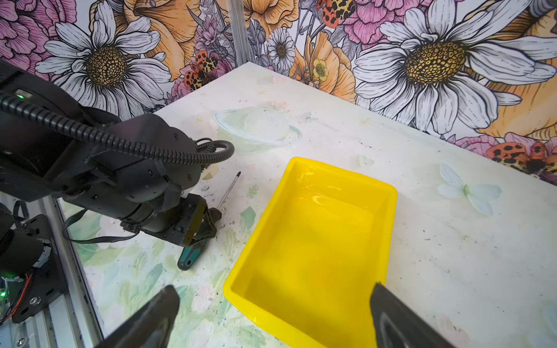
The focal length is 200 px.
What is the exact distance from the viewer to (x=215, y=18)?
0.677m

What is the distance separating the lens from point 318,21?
53.3 centimetres

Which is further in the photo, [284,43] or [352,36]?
[284,43]

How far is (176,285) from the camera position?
0.321 meters

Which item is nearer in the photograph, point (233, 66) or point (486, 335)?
point (486, 335)

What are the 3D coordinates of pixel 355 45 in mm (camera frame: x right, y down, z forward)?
(213, -332, 502)

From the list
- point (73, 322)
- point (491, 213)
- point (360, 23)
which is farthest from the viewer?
point (360, 23)

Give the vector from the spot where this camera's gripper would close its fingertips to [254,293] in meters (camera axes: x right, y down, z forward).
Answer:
(-0.028, 0.112, 0.210)

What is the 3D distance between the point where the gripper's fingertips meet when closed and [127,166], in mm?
156

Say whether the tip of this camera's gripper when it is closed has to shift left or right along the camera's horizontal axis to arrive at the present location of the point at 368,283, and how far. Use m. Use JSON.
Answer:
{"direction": "right", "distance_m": 0.131}

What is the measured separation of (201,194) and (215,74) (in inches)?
22.27

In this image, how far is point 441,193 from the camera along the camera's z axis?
384mm

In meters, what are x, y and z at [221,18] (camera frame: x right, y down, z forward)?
(-0.184, -0.549, 0.692)

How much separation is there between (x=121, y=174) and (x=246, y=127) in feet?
1.339

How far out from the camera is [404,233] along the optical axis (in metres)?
0.343

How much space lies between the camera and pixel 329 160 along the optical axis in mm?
455

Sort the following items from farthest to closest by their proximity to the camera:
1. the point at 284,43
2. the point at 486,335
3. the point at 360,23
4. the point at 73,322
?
the point at 284,43 > the point at 360,23 > the point at 73,322 > the point at 486,335

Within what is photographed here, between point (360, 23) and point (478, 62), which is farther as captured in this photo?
point (360, 23)

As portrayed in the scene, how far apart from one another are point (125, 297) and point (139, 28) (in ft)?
2.122

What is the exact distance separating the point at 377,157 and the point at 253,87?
462mm

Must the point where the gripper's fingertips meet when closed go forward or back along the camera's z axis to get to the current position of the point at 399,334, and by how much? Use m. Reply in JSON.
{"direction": "back", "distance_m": 0.023}

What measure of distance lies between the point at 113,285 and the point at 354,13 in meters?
0.728

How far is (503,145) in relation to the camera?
1.358ft

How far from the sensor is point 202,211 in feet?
0.948

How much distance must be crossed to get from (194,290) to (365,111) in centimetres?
57.1

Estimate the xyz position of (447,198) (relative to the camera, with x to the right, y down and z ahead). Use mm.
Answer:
(338, 28, 376)

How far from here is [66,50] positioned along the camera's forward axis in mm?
478
